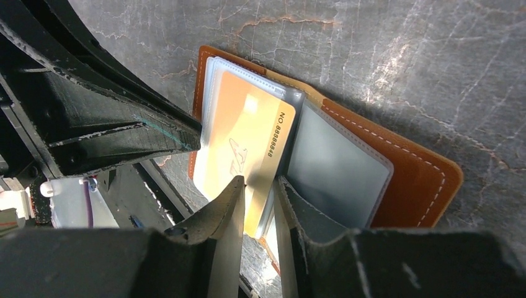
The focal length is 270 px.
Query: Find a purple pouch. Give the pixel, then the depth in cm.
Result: I don't see a purple pouch.
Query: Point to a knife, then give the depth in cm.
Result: This image doesn't seem to have a knife in it.
